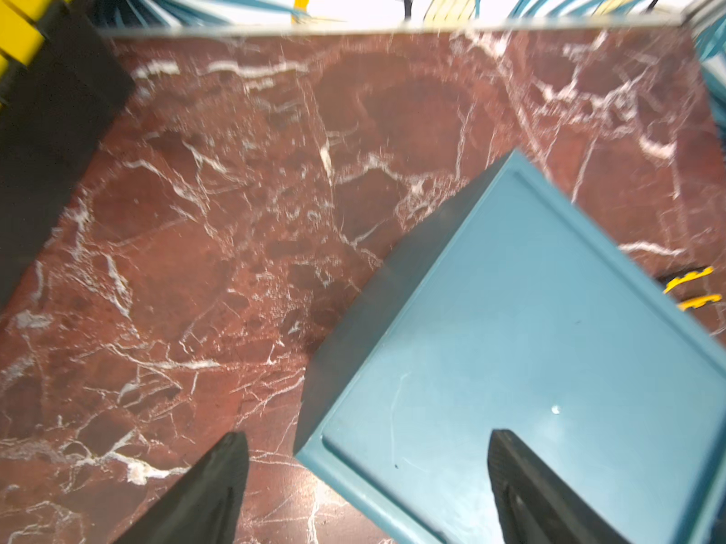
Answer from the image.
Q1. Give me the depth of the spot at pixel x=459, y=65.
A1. 42.5 centimeters

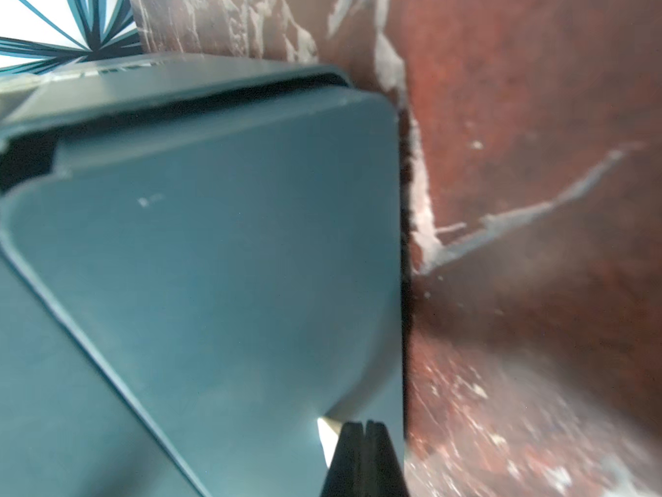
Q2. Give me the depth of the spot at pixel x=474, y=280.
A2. 8.0 centimeters

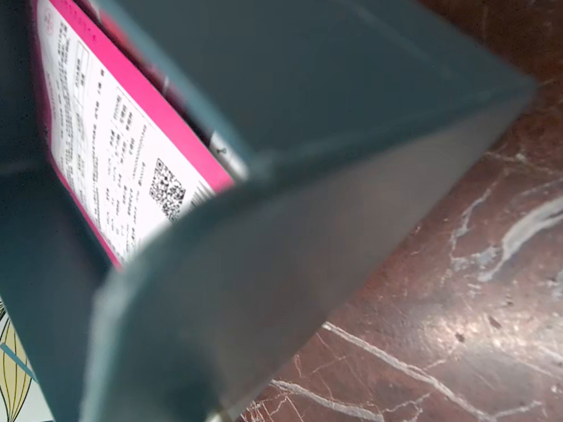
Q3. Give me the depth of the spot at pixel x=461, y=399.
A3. 16.9 centimeters

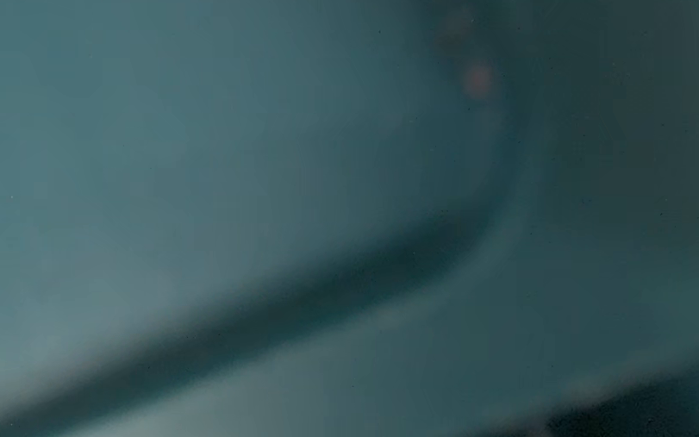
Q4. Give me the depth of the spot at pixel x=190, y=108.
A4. 4.0 centimeters

